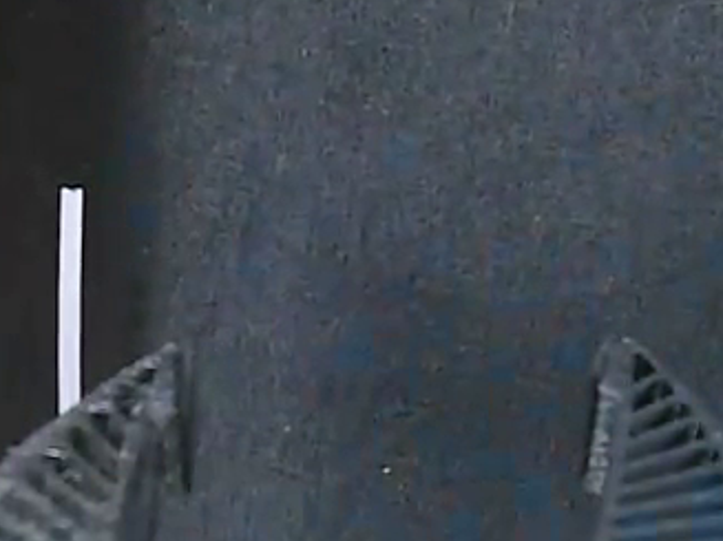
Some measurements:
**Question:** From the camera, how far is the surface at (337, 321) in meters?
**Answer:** 0.175

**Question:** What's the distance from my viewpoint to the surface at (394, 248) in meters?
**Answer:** 0.178

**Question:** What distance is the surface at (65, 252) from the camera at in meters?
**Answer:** 0.169

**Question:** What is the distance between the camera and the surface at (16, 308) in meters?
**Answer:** 0.167

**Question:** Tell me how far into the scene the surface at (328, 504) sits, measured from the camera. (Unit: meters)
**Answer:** 0.171

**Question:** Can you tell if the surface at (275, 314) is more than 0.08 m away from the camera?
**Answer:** yep

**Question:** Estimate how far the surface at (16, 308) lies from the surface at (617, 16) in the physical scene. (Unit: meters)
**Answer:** 0.121

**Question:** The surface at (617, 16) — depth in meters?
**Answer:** 0.189

